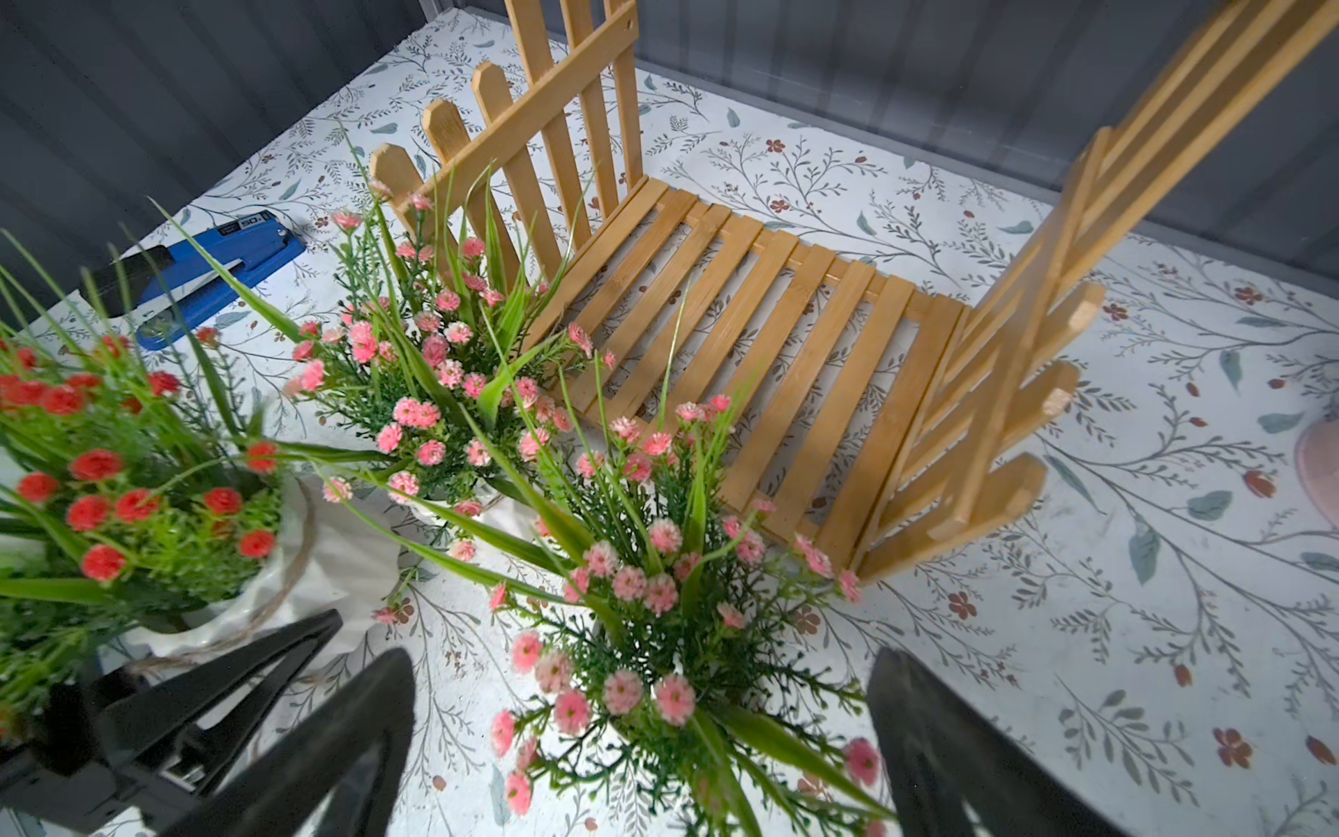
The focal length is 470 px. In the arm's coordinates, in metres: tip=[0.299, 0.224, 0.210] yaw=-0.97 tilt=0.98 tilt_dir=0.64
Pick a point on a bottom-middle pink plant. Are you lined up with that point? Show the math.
Bottom-middle pink plant: pixel (631, 580)
Spot straight below the gripper: (663, 684)
Offset right in the image ≈ -0.010 m
Offset up in the image ≈ 0.026 m
Image right, in the arm's axes = (cos(yaw), sin(yaw)) = (cos(-0.97), sin(-0.97)) = (0.565, -0.825)
Image up, in the arm's axes = (-sin(yaw), cos(yaw)) = (0.825, 0.565)
Move = offset right × image right + offset up × image up = -0.010 × (0.565, -0.825) + 0.026 × (0.825, 0.565) = (0.016, 0.023) m
Goal = tip + move = (0.299, 0.224) + (0.016, 0.023) = (0.315, 0.247) m
Distance to move = √(0.016² + 0.023²) = 0.028 m
Lined up (within 0.02 m)? 0.028 ≥ 0.02, so no
